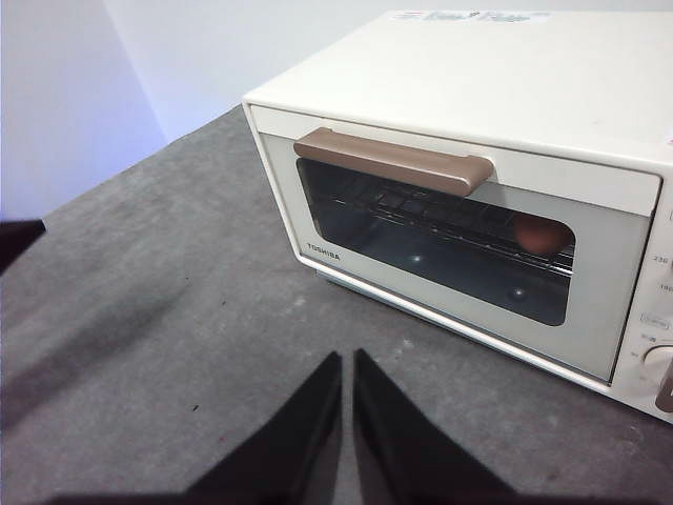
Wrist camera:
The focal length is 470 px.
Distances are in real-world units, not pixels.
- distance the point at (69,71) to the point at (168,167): 70 cm
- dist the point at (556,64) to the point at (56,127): 133 cm
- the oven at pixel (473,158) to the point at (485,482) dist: 22 cm
